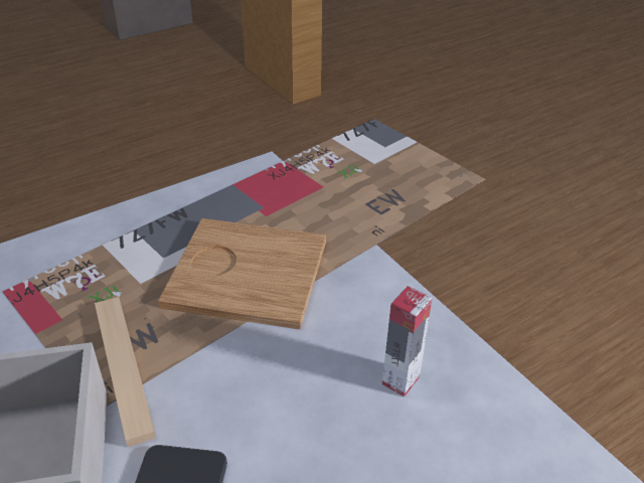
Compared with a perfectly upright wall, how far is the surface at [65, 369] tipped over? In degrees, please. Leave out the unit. 0
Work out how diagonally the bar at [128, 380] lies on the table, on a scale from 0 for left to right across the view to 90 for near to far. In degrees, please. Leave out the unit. 68
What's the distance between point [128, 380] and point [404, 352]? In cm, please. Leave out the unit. 25.1
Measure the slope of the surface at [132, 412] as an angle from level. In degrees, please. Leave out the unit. 0
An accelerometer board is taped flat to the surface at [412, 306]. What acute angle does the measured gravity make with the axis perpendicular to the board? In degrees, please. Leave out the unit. 1
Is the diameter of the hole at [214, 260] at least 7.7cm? Nope
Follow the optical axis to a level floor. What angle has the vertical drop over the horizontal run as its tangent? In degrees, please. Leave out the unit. 40
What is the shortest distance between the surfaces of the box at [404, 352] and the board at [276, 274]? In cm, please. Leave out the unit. 10.3
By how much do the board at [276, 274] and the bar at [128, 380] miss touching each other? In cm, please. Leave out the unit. 3.6
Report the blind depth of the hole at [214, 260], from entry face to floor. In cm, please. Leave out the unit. 0.4
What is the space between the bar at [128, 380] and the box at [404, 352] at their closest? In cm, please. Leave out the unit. 20.7
